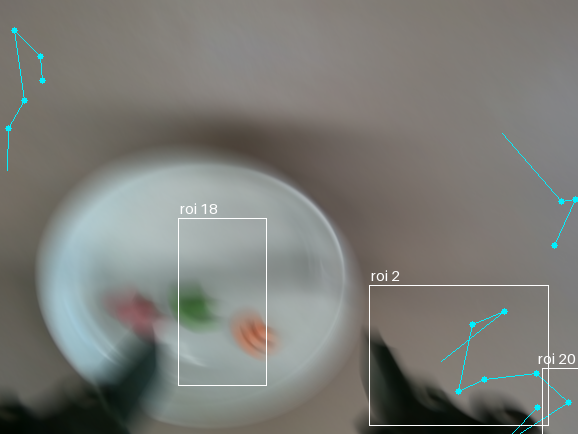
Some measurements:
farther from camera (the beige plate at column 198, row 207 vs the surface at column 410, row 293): surface at column 410, row 293
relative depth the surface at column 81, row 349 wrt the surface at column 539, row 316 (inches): -2.3
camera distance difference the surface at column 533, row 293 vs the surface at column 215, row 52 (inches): 3.2
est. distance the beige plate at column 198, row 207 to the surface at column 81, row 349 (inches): 5.0
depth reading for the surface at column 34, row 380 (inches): 10.5
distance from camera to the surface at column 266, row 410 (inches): 11.8
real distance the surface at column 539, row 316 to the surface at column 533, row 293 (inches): 1.0
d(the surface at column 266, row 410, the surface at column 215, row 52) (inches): 11.1
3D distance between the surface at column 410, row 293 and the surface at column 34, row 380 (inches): 11.8
